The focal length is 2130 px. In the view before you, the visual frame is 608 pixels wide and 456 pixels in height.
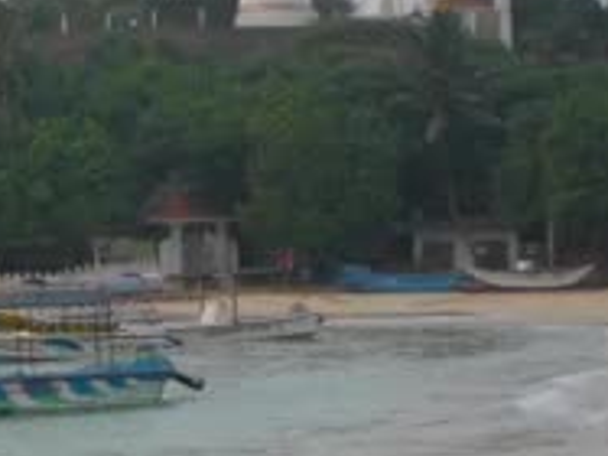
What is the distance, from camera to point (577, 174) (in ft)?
218

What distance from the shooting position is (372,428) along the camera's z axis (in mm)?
29498

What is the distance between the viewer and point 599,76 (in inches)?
3081

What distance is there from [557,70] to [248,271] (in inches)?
561

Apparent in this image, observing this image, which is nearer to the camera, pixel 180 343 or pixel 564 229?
pixel 180 343

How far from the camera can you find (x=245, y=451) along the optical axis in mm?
27265

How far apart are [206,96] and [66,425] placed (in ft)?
148

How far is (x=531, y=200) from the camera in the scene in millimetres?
70522

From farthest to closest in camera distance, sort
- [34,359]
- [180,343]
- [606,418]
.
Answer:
[180,343] > [34,359] > [606,418]

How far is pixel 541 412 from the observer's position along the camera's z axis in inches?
1185

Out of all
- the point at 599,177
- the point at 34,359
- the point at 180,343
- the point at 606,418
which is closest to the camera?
the point at 606,418

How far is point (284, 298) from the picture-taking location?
67.6 meters

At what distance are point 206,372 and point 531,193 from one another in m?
29.0

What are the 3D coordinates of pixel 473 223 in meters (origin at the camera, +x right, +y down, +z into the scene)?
(5.84, -0.16, 75.13)

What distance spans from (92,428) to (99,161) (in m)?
41.6

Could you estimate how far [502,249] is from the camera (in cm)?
7573

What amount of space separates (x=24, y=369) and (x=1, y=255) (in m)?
41.6

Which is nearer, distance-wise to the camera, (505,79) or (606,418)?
(606,418)

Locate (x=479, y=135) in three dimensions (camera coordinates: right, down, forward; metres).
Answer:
(6.02, -3.19, 74.62)

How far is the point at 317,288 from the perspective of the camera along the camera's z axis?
71.8 m

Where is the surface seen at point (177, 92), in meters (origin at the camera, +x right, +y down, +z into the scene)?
(-4.66, -4.97, 78.39)

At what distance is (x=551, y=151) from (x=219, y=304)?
16.3m

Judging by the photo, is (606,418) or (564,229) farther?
(564,229)
